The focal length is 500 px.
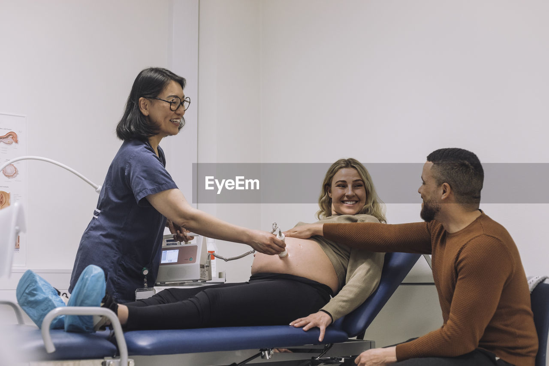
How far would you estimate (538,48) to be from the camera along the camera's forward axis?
208cm

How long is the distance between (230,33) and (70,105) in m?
1.21

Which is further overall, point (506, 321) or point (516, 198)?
point (516, 198)

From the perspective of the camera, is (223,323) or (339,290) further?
(339,290)

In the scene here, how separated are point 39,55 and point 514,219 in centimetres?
277

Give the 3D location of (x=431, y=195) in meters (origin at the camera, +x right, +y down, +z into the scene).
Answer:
(0.53, 0.04, 1.69)

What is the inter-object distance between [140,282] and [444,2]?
1963 mm

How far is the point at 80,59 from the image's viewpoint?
318cm

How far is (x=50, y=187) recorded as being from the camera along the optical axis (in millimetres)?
3012

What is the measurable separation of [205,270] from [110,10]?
199cm

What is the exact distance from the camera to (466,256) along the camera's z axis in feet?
4.90

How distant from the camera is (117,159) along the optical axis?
1808 millimetres

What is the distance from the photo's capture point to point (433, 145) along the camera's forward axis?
249 cm

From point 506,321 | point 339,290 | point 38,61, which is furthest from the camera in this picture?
point 38,61

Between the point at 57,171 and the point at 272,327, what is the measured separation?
1939 millimetres

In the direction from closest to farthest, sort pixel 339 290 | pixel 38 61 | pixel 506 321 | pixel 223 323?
pixel 506 321 → pixel 223 323 → pixel 339 290 → pixel 38 61

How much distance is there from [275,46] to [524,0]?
1821mm

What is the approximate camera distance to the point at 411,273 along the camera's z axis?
232cm

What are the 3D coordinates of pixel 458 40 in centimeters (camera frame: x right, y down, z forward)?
(89, -69, 241)

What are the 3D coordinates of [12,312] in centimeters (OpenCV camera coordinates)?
(-146, 72, 278)

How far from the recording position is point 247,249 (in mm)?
3457

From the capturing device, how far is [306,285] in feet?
6.31

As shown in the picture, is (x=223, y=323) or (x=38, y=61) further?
(x=38, y=61)
